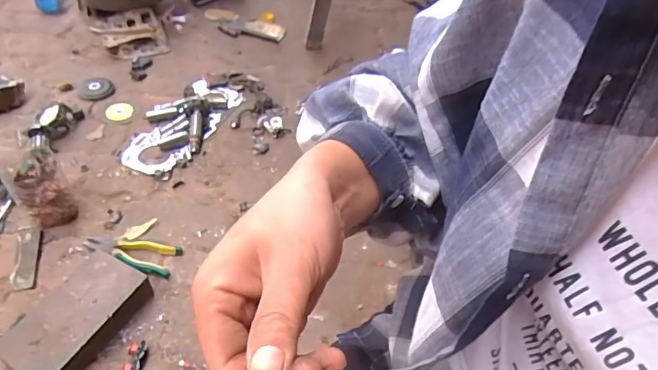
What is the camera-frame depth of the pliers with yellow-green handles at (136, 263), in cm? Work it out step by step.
Opposite edges: (88, 237), (175, 256)
Actual size across the view ≈ 16.8 cm
Size in pixels = √((175 - 88)² + (256 - 237)²) = 89 px
Focal length ≈ 460 px
Distance = focal length · actual size / size in pixels = 460 · 16.8 / 89 = 86.8 cm
